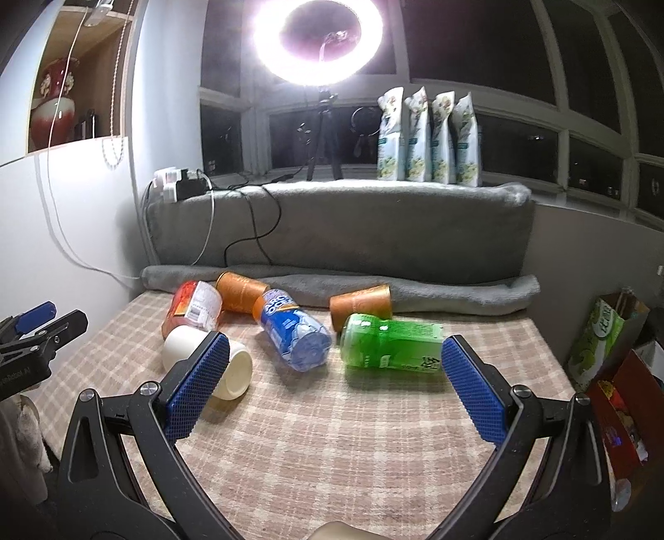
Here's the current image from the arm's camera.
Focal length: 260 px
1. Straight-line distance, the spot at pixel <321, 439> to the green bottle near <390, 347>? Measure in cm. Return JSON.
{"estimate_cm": 12.6}
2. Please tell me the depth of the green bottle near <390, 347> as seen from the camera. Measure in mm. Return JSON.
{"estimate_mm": 271}
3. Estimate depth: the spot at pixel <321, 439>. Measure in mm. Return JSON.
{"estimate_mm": 209}
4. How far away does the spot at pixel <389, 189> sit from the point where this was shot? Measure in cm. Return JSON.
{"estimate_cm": 40.0}
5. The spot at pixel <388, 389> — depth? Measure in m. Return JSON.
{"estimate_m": 0.268}
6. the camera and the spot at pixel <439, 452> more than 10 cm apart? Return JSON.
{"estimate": true}
